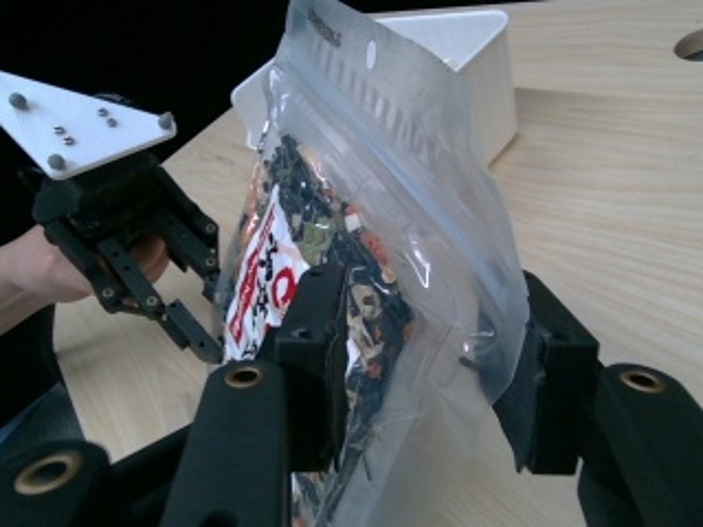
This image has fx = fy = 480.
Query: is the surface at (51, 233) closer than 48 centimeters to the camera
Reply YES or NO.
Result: YES.
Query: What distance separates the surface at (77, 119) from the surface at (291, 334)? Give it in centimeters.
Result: 20.9
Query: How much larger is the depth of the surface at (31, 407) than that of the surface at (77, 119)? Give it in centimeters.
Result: 112.7
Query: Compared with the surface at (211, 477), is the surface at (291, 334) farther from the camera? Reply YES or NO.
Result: YES.
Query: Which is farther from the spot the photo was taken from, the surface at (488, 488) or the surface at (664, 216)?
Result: surface at (664, 216)
